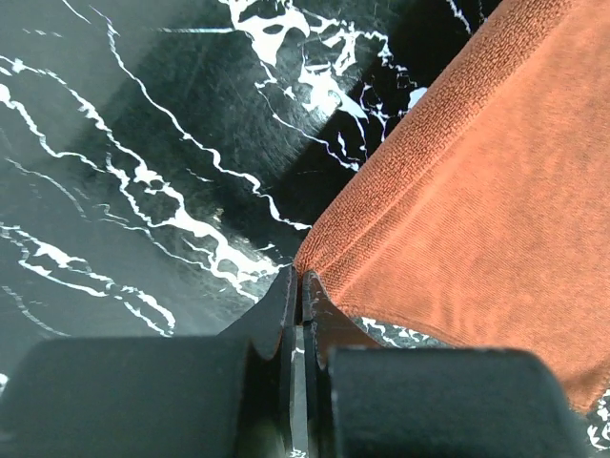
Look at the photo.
What's the 3D distance pixel (76, 428) to pixel (477, 396)? [inches] Number only. 1.3
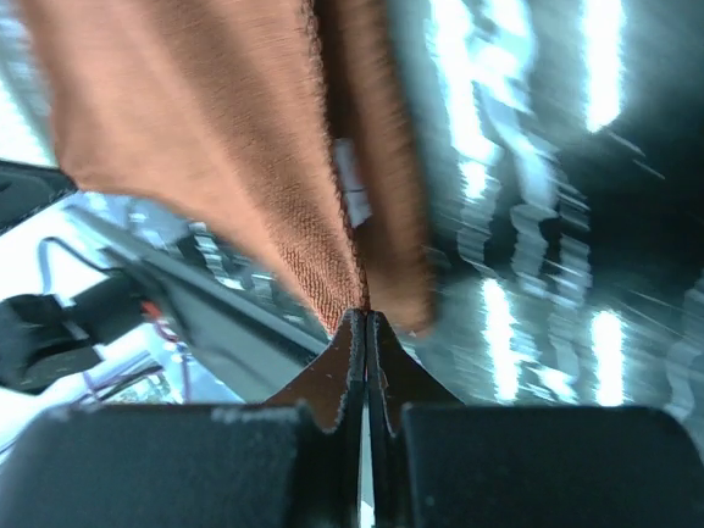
What's the 3D distance pixel (514, 132) to pixel (674, 66)? [inches] Number only. 1.2
